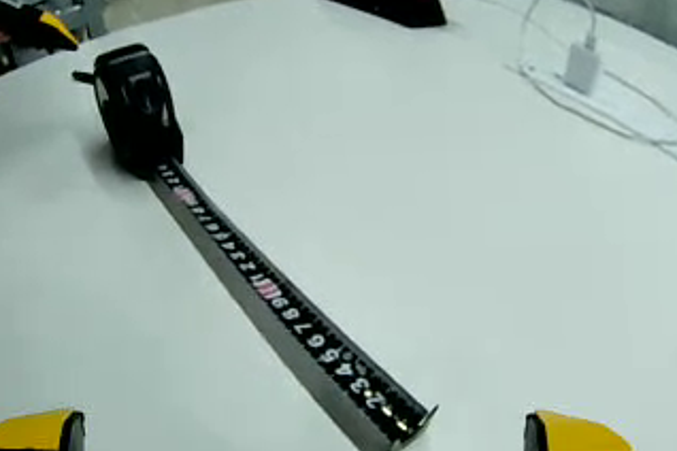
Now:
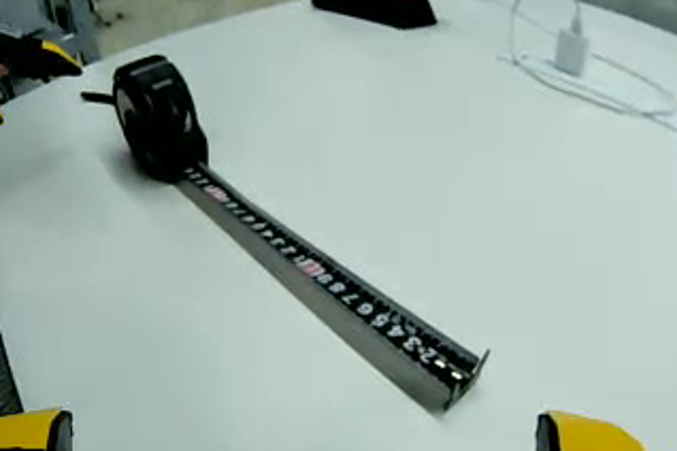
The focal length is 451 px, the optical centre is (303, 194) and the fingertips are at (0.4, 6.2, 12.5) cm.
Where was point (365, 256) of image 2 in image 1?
[327, 279]
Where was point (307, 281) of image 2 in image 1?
[262, 304]
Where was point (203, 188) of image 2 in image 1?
[173, 188]
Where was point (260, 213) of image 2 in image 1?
[225, 222]
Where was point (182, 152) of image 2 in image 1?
[155, 148]
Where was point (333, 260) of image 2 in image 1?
[290, 283]
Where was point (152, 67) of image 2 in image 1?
[132, 56]
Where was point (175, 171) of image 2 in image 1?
[149, 167]
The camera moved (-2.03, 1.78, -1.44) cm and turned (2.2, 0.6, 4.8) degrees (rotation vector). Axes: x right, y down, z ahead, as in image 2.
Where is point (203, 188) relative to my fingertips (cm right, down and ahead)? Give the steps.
Same point in image 1: (173, 188)
Lens distortion: small
With the camera's turn undone = (173, 188) rotated by (-2.2, -0.6, -4.8) degrees = (168, 216)
Shift in x = 168 - 203 = -35 px
Pixels from centre = 168 - 303 = -135 px
Depth = (focal length * move right - pixels from centre * move ahead) / shift = (451 * (-2.03) - (-135) * (-1.44)) / (-35) = (-915.53 - 194.4) / (-35) = -1109.93 / (-35) = 31.7 cm
Right of the camera = (x - centre x) * depth / focal length = (203 - 303) * 31.7 / 451 = -7.0 cm
Down from the camera = (y - centre y) * depth / focal length = (188 - 194) * 31.7 / 451 = -0.4 cm
Offset = (right, down, depth) - fingertips = (-7.0, -0.4, 31.7) - (0.4, 6.2, 12.5) = (-7.4, -6.6, 19.2) cm
Between the fingers? no
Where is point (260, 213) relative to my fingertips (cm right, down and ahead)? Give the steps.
Same point in image 1: (225, 222)
Lens distortion: small
With the camera's turn undone = (225, 222) rotated by (-2.2, -0.6, -4.8) degrees = (223, 246)
Shift in x = 223 - 260 = -37 px
Pixels from centre = 223 - 303 = -80 px
Depth = (focal length * move right - pixels from centre * move ahead) / shift = (451 * (-2.03) - (-80) * (-1.44)) / (-37) = (-915.53 - 115.2) / (-37) = -1030.73 / (-37) = 27.9 cm
Right of the camera = (x - centre x) * depth / focal length = (260 - 303) * 27.9 / 451 = -2.7 cm
Down from the camera = (y - centre y) * depth / focal length = (213 - 194) * 27.9 / 451 = 1.2 cm
Offset = (right, down, depth) - fingertips = (-2.7, 1.2, 27.9) - (0.4, 6.2, 12.5) = (-3.1, -5.0, 15.4) cm
Between the fingers? no
